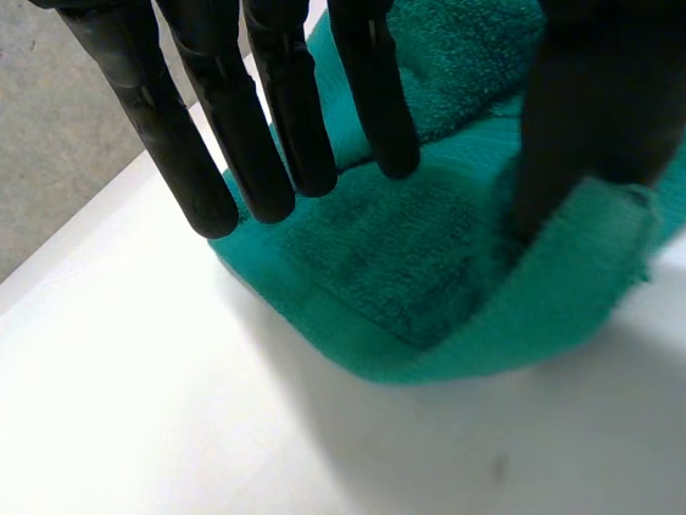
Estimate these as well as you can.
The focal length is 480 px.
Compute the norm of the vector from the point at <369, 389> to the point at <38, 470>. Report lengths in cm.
16.3
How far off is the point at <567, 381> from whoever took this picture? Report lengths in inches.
4.0
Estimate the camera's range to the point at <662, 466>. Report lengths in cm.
8.1
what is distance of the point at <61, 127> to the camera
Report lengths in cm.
54.9
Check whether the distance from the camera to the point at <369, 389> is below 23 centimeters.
Yes.
